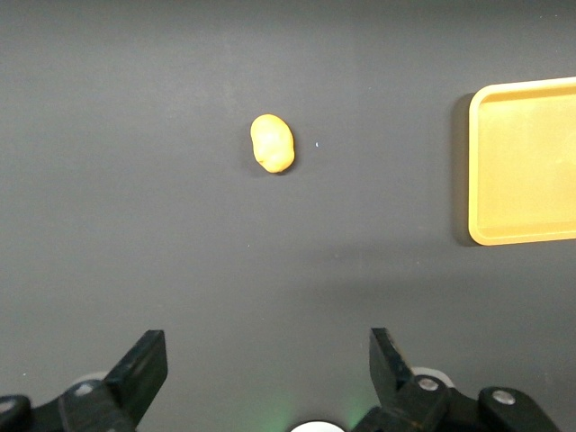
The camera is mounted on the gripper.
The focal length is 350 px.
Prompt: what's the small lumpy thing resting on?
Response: It's resting on the plain grey surface.

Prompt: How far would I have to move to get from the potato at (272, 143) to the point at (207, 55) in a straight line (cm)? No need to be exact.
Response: 19

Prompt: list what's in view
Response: A lumpy yellow potato-like object, a yellow tray, a grey surface, black gripper parts and a bright white round shape at the bottom edge.

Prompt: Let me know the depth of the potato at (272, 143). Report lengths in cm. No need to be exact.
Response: 55

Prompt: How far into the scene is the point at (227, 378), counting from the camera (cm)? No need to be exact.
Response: 68

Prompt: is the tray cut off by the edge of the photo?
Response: Yes, on the right side.

